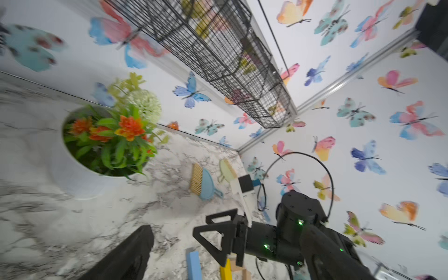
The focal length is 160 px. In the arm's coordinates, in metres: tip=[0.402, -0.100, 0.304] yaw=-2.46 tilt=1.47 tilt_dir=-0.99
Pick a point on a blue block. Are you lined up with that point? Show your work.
Blue block: pixel (193, 264)
Going straight down, the gripper lands: below the picture
Error right in the picture ~ 0.193 m
Error up in the picture ~ 0.100 m
Picture right, in the arm's axes = (cos(yaw), sin(yaw)) = (cos(-2.46), sin(-2.46)) = (-0.777, -0.630)
Picture up, in the arm's axes = (-sin(yaw), cos(yaw)) = (0.630, -0.777)
Move = error right * picture right + error up * picture up = 0.193 * (-0.777, -0.630) + 0.100 * (0.630, -0.777) = (-0.087, -0.199) m
New position = tip + move = (0.402, -0.100) + (-0.087, -0.199) = (0.315, -0.299) m
Length of the move = sqrt((-0.087)**2 + (-0.199)**2) = 0.217 m
Lined up (within 0.02 m)? 0.217 >= 0.02, so no
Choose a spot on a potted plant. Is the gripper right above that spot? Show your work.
Potted plant: pixel (105, 150)
Going straight down, the gripper lands: below the picture
Error right in the picture ~ -0.086 m
Error up in the picture ~ 0.120 m
Picture right, in the arm's axes = (cos(yaw), sin(yaw)) = (cos(-2.46), sin(-2.46)) = (-0.777, -0.630)
Picture up, in the arm's axes = (-sin(yaw), cos(yaw)) = (0.630, -0.777)
Move = error right * picture right + error up * picture up = -0.086 * (-0.777, -0.630) + 0.120 * (0.630, -0.777) = (0.142, -0.039) m
New position = tip + move = (0.402, -0.100) + (0.142, -0.039) = (0.544, -0.139) m
Length of the move = sqrt(0.142**2 + (-0.039)**2) = 0.147 m
Lined up (within 0.02 m)? 0.147 >= 0.02, so no
